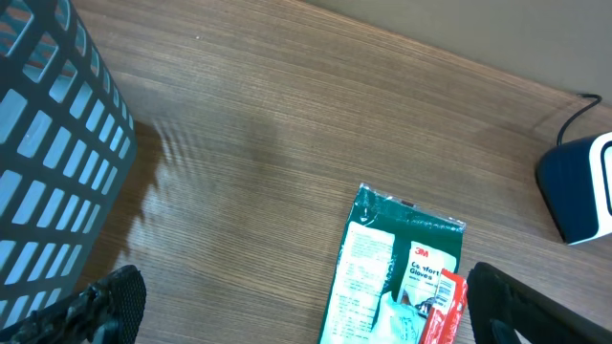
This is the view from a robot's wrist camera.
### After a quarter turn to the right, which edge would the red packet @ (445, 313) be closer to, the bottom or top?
bottom

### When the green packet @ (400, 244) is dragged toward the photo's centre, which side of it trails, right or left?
right

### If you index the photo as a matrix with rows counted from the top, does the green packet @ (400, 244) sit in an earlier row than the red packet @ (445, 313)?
yes

